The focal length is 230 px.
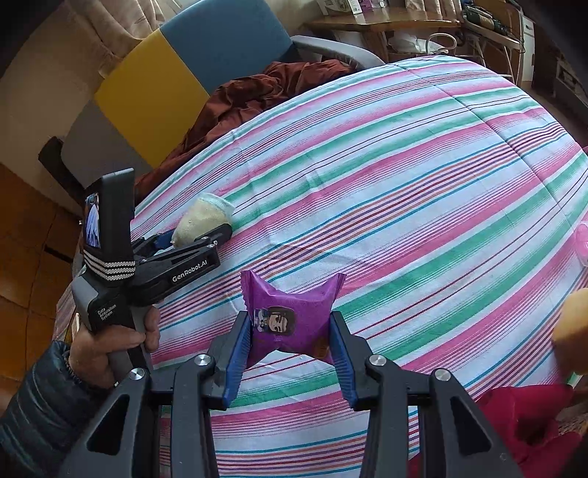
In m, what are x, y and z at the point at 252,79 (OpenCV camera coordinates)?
(-0.089, -0.428, 0.417)

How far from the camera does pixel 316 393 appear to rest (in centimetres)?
15.1

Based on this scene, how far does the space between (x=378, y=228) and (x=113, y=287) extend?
21.9 centimetres

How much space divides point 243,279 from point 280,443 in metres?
0.145

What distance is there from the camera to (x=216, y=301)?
0.223m

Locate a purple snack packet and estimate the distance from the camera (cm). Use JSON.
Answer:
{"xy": [290, 313], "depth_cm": 11.0}

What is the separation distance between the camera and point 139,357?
0.527 feet

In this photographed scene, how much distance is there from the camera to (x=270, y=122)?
1.022ft

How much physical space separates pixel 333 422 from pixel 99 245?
21.4 centimetres

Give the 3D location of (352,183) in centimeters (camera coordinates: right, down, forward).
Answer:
(6.5, -7.4, 21.4)

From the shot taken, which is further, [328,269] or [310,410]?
[328,269]

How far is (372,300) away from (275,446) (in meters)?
0.149

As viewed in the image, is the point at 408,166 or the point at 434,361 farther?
the point at 408,166

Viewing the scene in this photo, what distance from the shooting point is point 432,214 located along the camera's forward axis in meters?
0.169

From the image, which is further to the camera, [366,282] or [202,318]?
[202,318]

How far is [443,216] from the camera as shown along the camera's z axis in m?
0.164

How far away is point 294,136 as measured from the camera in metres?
0.276

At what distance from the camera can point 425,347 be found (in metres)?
0.134

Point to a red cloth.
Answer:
[526, 419]
